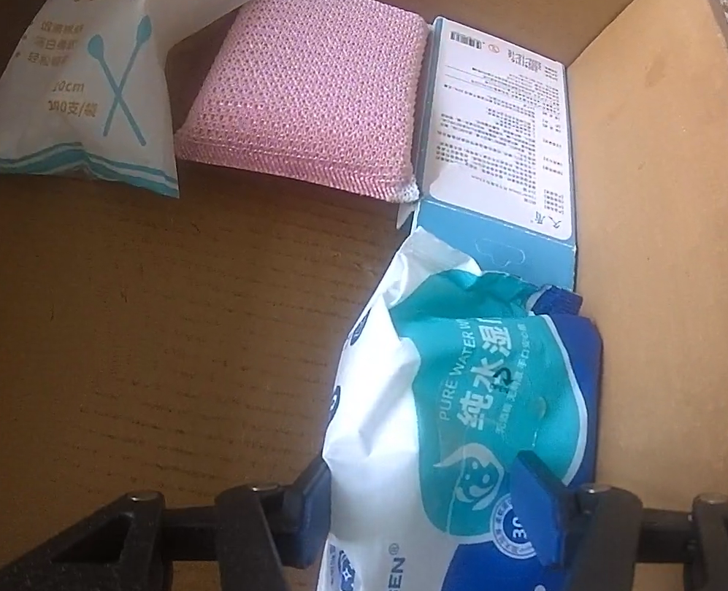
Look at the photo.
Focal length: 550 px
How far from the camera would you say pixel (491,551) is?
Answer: The depth is 13 cm.
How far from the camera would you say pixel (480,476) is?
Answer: The depth is 14 cm.
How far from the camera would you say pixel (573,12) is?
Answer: The depth is 22 cm.
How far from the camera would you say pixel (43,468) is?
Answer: The depth is 15 cm.
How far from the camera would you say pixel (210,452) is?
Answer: The depth is 17 cm.
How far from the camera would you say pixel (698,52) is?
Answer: The depth is 16 cm.
